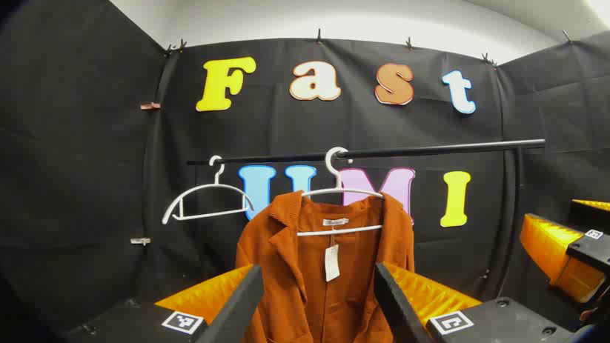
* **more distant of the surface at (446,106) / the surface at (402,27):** the surface at (402,27)
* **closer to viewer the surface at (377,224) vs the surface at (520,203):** the surface at (377,224)
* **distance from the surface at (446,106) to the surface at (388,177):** 49 centimetres
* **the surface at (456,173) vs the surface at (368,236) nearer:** the surface at (368,236)
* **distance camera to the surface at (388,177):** 93 centimetres
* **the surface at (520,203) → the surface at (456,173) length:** 44 centimetres
